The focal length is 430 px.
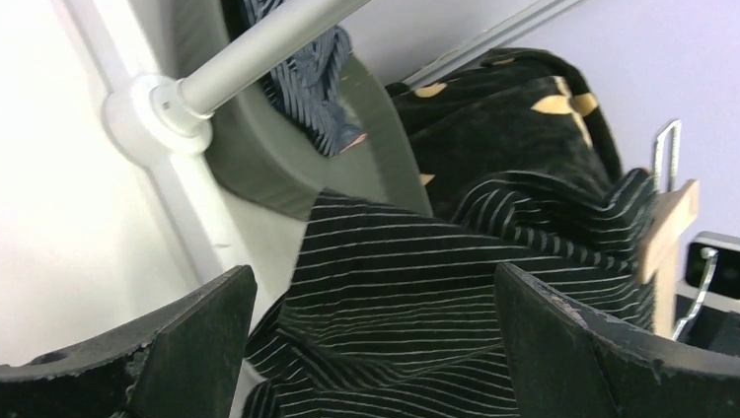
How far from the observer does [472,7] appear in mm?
681

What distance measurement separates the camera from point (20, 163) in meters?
0.201

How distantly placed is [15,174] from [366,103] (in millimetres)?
463

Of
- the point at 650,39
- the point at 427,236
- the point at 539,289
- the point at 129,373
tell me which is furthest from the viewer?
the point at 650,39

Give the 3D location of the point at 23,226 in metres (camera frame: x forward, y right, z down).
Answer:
(0.190, -0.153, 0.008)

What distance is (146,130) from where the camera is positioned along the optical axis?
0.248 metres

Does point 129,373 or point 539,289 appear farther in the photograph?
point 539,289

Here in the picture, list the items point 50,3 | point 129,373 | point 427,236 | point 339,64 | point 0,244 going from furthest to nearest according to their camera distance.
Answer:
point 339,64, point 50,3, point 0,244, point 427,236, point 129,373

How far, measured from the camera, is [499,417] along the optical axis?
170 millimetres

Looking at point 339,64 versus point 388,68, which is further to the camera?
point 388,68

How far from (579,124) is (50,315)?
25.58 inches

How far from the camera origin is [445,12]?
26.12 inches

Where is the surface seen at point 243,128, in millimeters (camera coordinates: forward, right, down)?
(272, -80, -51)

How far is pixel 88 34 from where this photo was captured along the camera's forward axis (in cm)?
26.3

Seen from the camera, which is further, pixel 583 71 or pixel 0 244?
pixel 583 71

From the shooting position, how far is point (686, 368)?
0.195 ft

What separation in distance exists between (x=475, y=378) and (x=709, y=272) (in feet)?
0.855

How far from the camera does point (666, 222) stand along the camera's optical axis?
16.1 centimetres

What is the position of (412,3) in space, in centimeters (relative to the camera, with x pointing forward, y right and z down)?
(60.5, 6.1, -29.0)

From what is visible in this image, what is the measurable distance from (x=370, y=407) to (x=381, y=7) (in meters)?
0.545

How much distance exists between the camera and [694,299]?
0.312m

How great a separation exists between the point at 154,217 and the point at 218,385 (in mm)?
170
